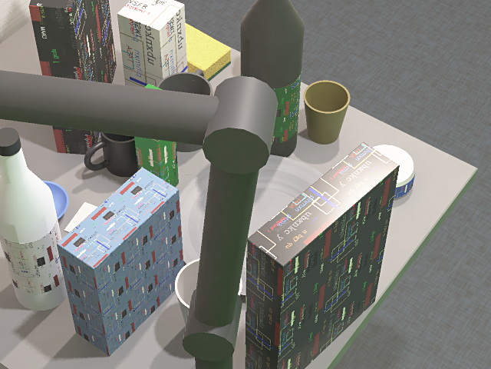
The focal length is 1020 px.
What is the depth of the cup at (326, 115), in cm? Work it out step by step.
Physical size ≈ 9.6 cm
Opposite edges: (326, 81), (326, 144)
Size in pixels = 144 − 81 = 63 px
Distance = focal length × physical size / size in pixels = 1020 × 9.6 / 63 = 155.4 cm
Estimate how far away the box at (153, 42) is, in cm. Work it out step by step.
Physical size ≈ 9.9 cm
Opposite edges: (120, 44), (185, 41)
Size in pixels = √((185 − 120)² + (44 − 41)²) = 65 px
Distance = focal length × physical size / size in pixels = 1020 × 9.9 / 65 = 155.4 cm
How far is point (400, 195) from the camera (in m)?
1.507
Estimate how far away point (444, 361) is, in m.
2.159
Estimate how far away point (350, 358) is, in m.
2.162
